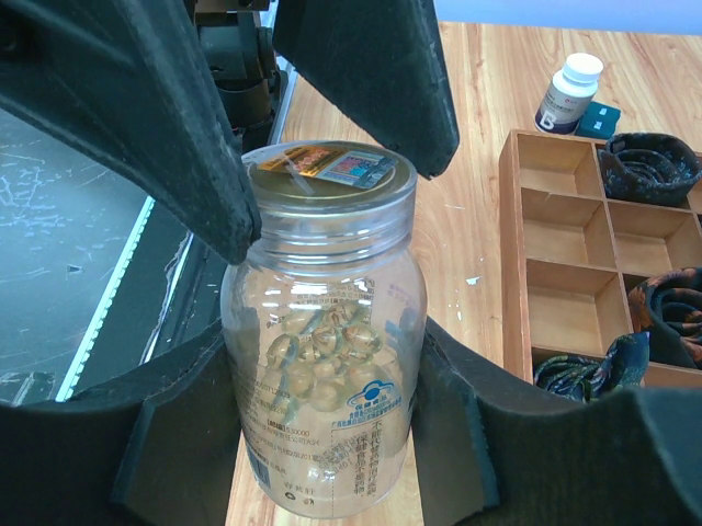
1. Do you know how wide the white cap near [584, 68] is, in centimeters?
around 3.7 centimeters
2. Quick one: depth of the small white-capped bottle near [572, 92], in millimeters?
around 480 millimeters
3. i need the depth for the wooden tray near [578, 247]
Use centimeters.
around 44.0 centimeters
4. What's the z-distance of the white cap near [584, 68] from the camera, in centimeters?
around 46.7 centimeters
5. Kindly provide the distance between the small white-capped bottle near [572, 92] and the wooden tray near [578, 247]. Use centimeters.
around 18.2 centimeters
